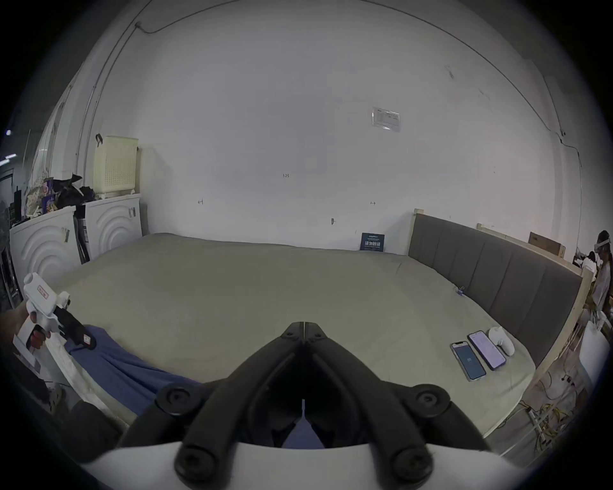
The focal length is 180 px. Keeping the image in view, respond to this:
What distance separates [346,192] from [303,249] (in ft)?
1.567

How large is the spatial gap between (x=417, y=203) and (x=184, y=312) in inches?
58.26

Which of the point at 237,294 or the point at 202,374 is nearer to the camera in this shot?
the point at 202,374

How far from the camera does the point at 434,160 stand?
105.9 cm

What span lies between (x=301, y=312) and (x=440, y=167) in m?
1.429

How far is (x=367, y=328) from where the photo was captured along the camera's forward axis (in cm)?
46.5

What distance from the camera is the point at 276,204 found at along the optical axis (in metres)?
1.178

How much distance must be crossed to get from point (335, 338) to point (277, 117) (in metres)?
1.274

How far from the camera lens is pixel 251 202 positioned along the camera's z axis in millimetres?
1174

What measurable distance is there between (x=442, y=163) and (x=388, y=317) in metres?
1.299

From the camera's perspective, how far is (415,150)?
105.2 centimetres

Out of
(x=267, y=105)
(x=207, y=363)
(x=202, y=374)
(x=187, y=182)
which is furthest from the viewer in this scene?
(x=187, y=182)

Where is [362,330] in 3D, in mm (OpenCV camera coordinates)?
(156, 240, 459)

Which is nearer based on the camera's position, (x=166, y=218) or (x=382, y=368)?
(x=382, y=368)

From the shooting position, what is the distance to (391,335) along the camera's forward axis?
43.4 cm

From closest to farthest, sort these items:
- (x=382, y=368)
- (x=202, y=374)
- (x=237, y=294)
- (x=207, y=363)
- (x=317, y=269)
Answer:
1. (x=202, y=374)
2. (x=207, y=363)
3. (x=382, y=368)
4. (x=237, y=294)
5. (x=317, y=269)

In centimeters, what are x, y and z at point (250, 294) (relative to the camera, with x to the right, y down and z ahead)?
(-19.3, 17.0, 59.5)

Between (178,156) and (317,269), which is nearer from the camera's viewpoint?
(317,269)

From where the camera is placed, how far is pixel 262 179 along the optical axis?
3.722ft

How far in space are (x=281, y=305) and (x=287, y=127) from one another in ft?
3.570

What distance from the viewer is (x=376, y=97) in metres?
0.953

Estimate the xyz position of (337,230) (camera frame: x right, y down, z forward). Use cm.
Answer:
(21.4, -10.0, 122.4)

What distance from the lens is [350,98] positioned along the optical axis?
0.965m
